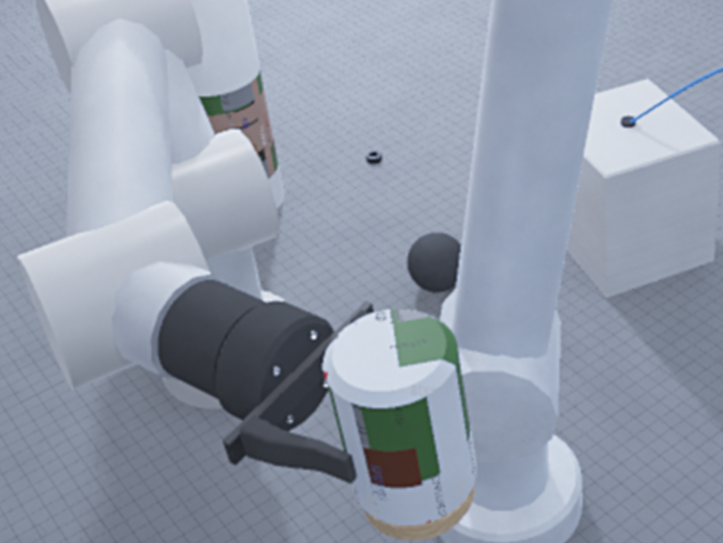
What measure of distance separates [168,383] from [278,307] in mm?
343

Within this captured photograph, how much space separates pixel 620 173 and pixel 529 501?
0.992 ft

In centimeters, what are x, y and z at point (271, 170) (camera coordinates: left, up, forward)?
(9.2, 10.5, 124.5)

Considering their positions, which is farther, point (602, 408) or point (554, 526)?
point (602, 408)

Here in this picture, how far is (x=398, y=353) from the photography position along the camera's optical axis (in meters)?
0.655

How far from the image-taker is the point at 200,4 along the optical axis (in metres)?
1.111

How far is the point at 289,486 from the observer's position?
3.182ft

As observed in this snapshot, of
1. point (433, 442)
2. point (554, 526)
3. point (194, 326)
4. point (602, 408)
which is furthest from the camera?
point (602, 408)

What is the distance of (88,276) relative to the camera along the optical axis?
78.5 centimetres

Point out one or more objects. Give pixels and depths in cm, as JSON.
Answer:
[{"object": "jar", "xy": [403, 421], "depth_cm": 64.2}, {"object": "ball", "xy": [435, 262], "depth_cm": 109.4}]

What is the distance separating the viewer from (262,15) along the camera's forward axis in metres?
1.638

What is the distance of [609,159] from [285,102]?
0.530 metres

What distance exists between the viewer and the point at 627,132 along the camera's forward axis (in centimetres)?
105.6

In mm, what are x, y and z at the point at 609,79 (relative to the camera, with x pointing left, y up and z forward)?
(-296, 230, 1400)

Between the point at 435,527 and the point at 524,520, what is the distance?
0.179 meters

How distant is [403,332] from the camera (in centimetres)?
66.7

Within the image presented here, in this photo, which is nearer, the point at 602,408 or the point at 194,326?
the point at 194,326

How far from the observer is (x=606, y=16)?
63.6cm
